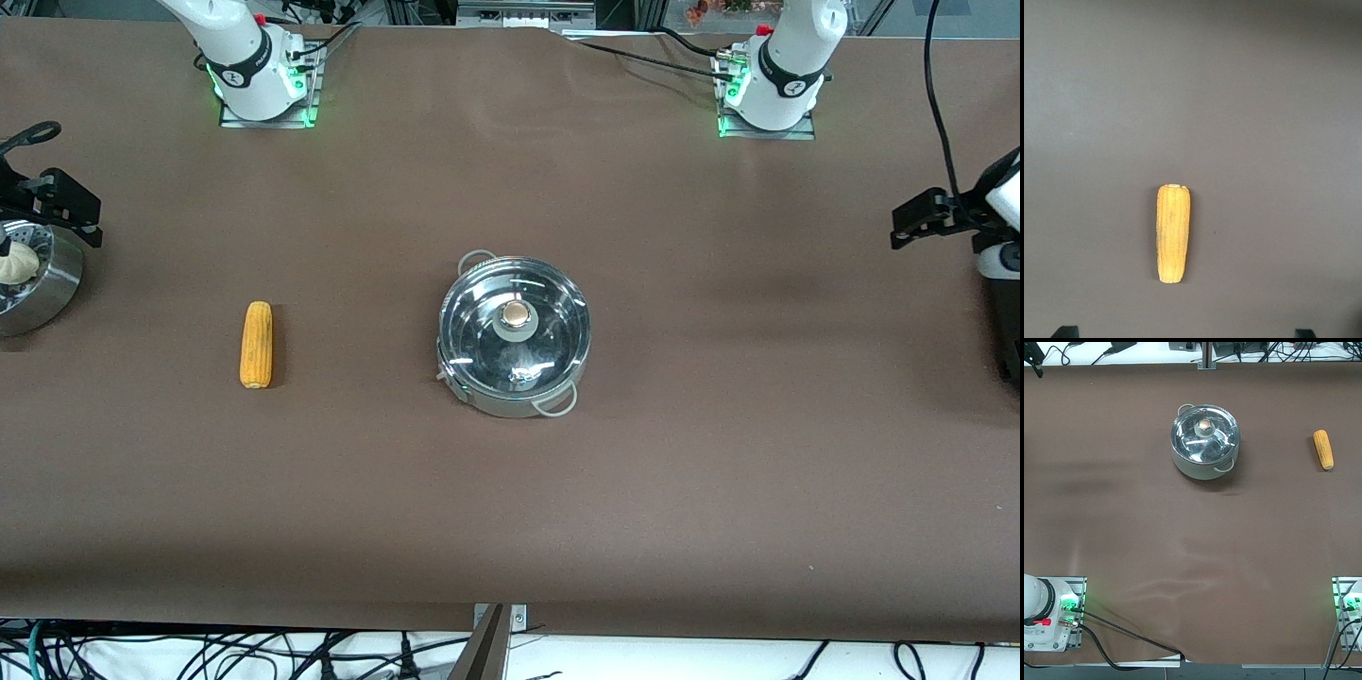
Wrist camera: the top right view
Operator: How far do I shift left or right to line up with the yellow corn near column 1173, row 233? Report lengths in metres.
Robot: Should be 0.047 m left.
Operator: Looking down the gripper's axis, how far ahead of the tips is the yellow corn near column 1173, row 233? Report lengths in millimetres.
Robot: Approximately 392 mm.
